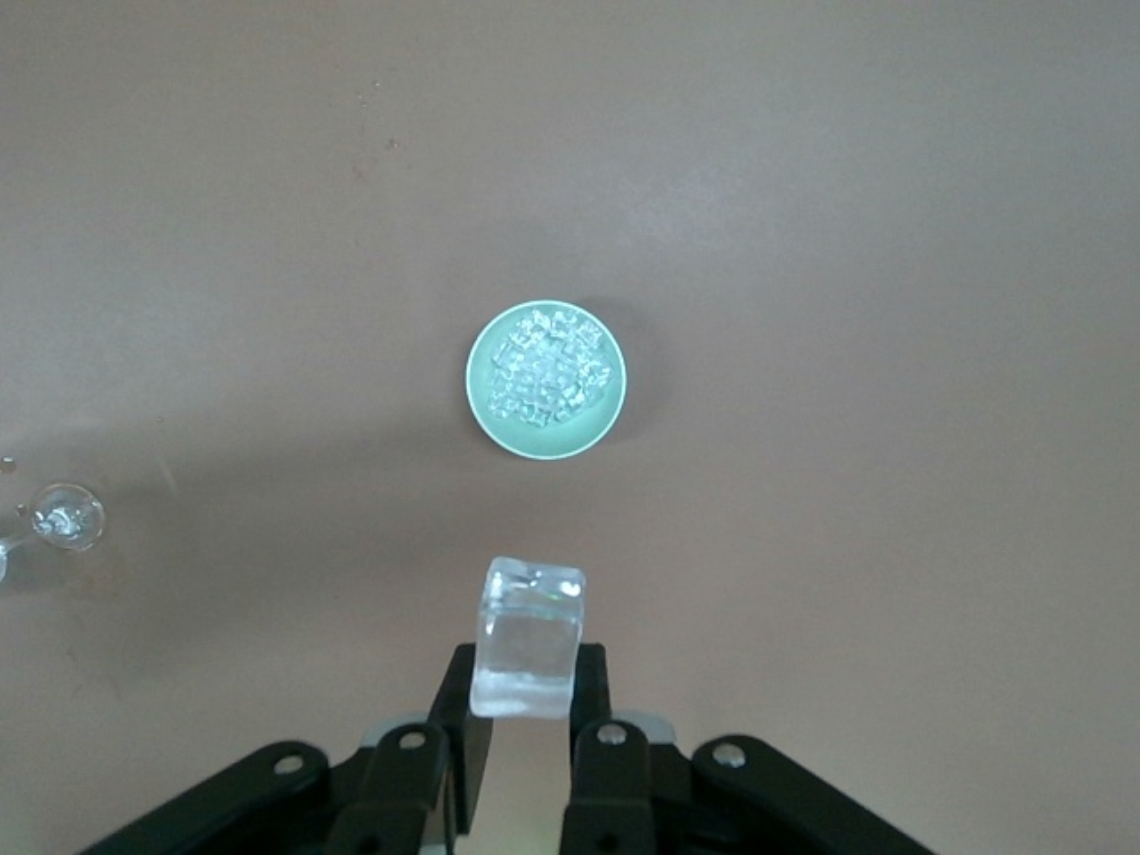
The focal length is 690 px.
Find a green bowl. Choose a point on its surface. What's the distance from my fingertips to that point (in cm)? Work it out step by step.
Where the fingertips would meet: pixel (528, 681), depth ≈ 16.4 cm
Green bowl: pixel (528, 440), depth ≈ 59.9 cm
Ahead = object depth - fingertip depth = 59.9 - 16.4 = 43.5 cm
Right of the fingertips ≈ -2.9 cm
Down from the fingertips ≈ -5.1 cm
Distance = sqrt(ahead^2 + right^2 + down^2) = sqrt(43.5^2 + (-2.9)^2 + (-5.1)^2) = 43.9 cm
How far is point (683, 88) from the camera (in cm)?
57.9
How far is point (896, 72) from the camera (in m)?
0.574
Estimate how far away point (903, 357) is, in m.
0.621
